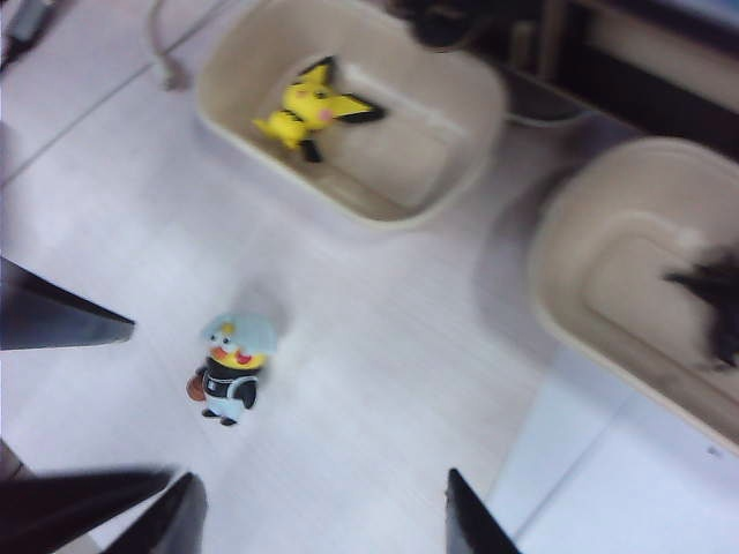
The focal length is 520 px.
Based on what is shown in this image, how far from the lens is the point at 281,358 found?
314 millimetres

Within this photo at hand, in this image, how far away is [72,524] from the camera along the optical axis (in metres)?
0.158

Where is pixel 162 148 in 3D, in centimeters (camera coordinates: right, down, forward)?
(-15.3, -9.1, 37.8)

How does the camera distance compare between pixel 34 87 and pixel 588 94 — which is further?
pixel 34 87

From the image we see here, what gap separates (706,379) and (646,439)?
4.2 centimetres

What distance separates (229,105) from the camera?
1.119 ft

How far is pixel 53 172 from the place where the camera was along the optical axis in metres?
0.393

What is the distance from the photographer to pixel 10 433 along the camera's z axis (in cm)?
33.7

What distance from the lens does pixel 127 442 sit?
0.319 m

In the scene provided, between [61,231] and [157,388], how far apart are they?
0.143 meters

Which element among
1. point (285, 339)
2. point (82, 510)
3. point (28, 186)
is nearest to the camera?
point (82, 510)

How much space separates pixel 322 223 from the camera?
33.4cm

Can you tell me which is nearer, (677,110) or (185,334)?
(677,110)

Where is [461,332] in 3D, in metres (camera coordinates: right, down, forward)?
(0.048, 0.033, 0.296)

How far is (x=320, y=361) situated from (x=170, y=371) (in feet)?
0.318

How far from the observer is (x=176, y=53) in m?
0.402

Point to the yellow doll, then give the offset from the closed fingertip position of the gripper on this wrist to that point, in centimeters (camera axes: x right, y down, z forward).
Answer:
(310, 112), offset (-3.5, -14.5, 25.1)

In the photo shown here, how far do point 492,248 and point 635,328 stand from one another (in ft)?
0.282
